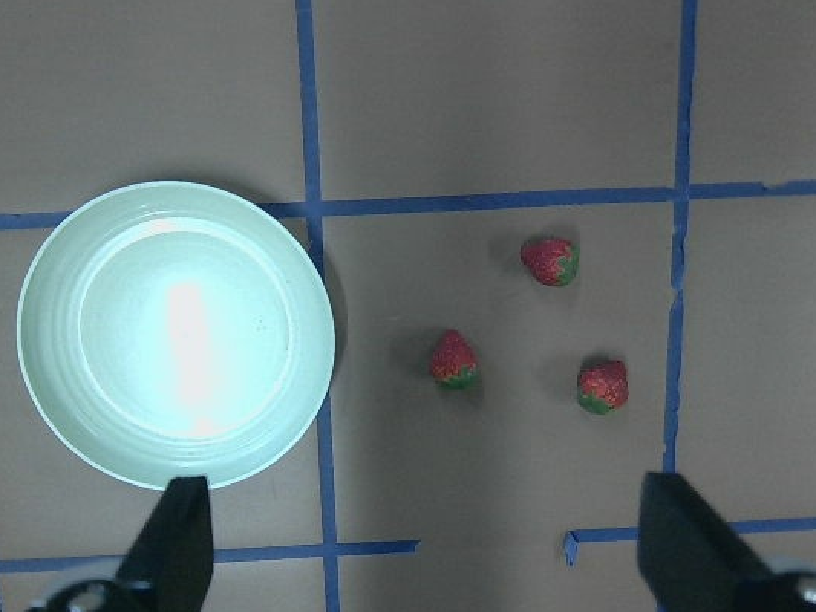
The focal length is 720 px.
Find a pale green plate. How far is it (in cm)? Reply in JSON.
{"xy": [173, 317], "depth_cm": 46.1}
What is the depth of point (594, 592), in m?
0.52
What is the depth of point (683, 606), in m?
0.13
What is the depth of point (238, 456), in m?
0.47
